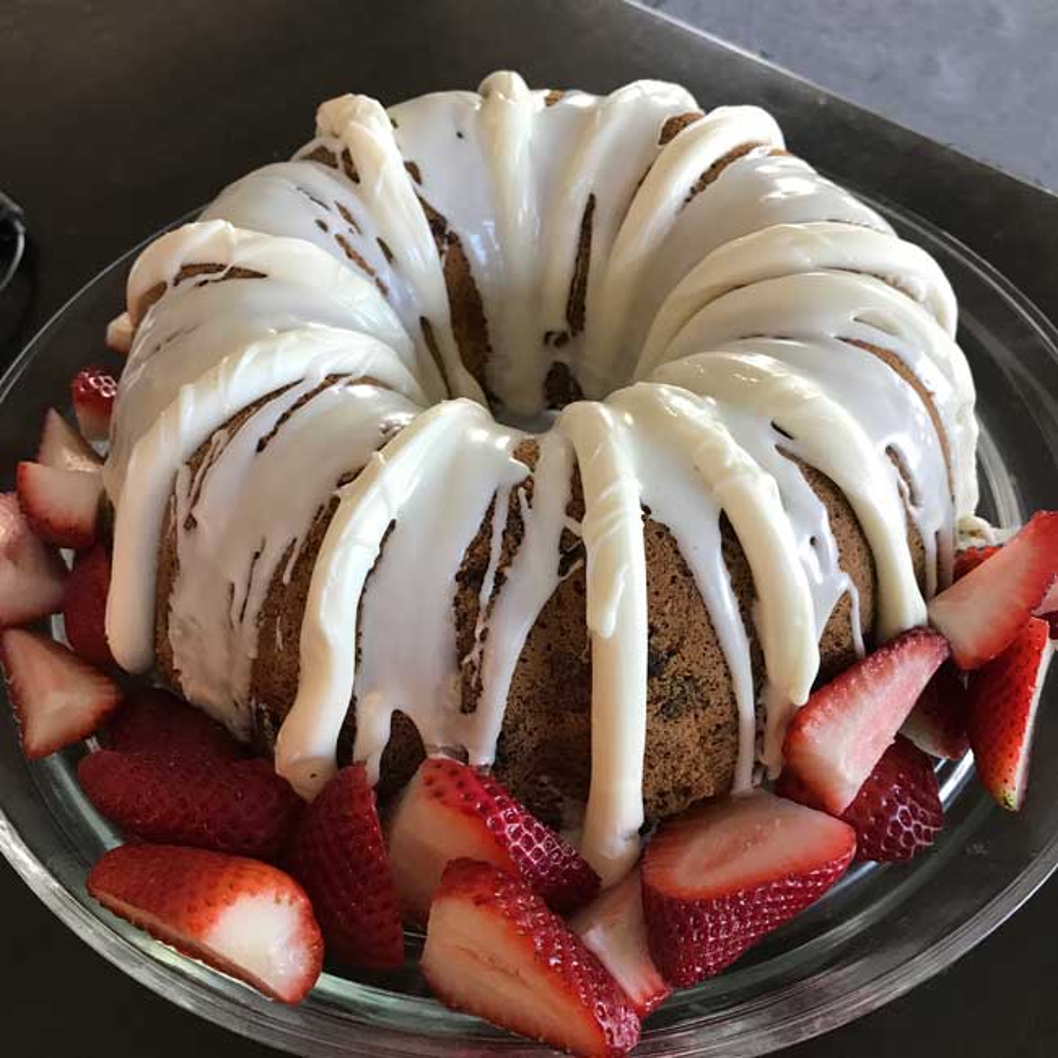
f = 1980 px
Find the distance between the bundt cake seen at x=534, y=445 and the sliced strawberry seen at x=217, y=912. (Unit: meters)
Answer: 0.133 m
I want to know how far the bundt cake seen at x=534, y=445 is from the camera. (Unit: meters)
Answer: 0.481 m
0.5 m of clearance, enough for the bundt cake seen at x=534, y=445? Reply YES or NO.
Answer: YES
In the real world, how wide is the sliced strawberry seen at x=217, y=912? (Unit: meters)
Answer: 0.025 m
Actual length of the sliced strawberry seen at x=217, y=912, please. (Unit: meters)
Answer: 0.056 m
